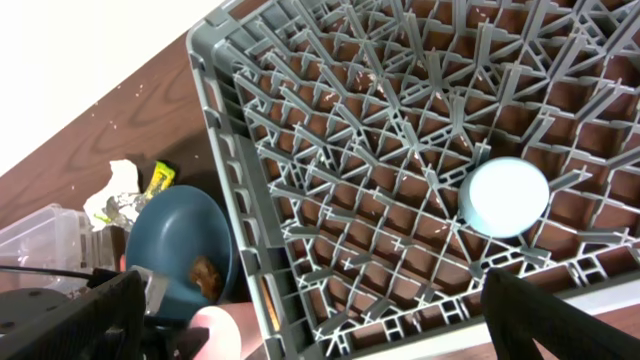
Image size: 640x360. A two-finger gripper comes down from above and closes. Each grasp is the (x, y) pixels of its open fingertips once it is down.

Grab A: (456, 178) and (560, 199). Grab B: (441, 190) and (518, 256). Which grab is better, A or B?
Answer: A

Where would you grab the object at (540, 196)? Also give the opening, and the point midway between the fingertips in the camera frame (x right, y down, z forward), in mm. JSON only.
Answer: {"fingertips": [[462, 168], [544, 230]], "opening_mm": 83, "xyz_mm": [163, 17, 286]}

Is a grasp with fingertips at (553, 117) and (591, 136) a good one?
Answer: No

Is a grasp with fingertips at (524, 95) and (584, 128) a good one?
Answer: No

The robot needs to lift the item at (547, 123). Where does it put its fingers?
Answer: [[518, 124], [555, 140]]

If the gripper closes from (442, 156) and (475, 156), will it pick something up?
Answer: No

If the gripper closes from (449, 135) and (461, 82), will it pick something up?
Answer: Yes

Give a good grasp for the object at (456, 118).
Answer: [[434, 100], [480, 126]]

